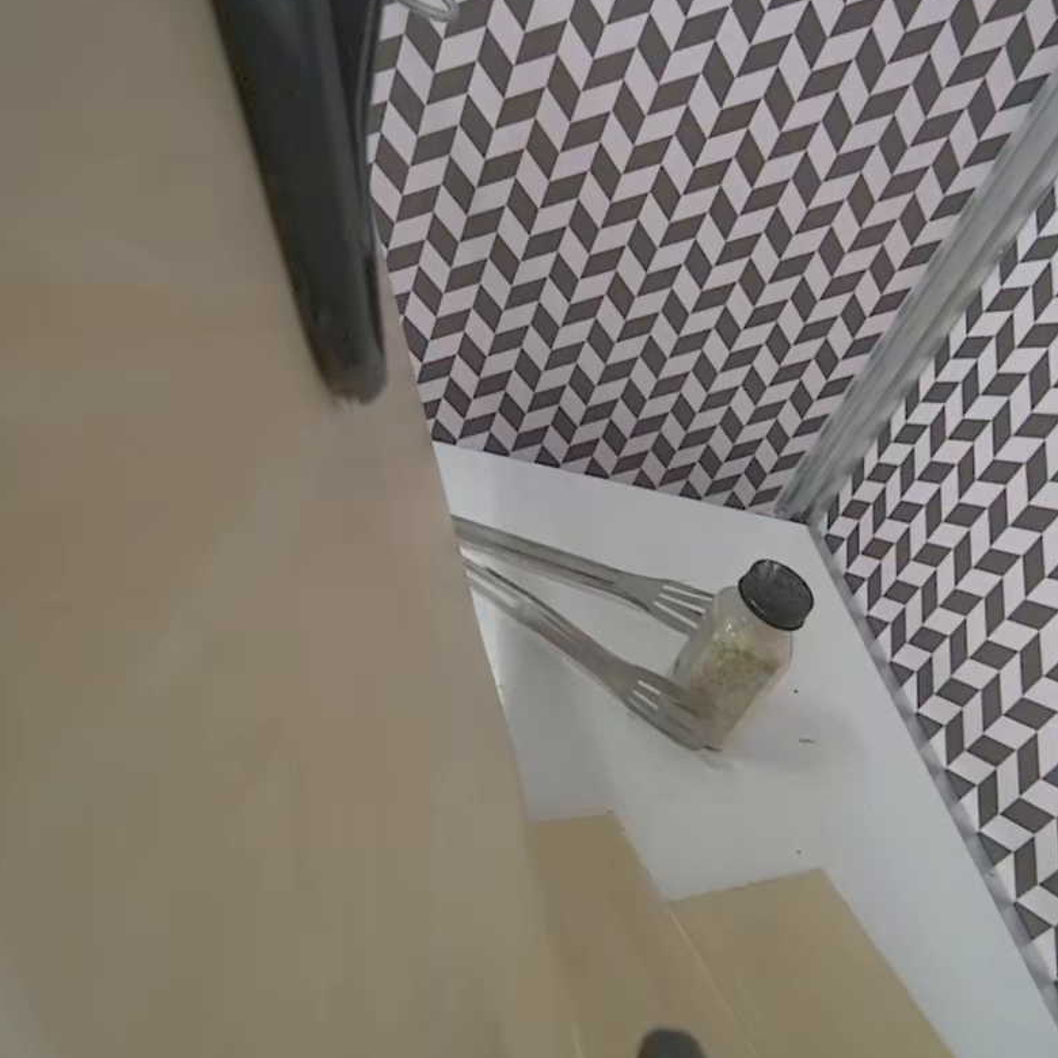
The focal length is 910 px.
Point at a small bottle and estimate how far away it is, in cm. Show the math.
Pixel: (734, 654)
Endpoints: (697, 710), (793, 571)
Apparent size = √((793 - 697)² + (710 - 571)²) = 169 px
Physical size ≈ 9.9 cm
Depth = focal length · physical size / apparent size = 910 · 9.9 / 169 = 53.3 cm
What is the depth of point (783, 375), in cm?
77.7
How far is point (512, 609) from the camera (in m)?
0.65
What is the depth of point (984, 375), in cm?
67.6
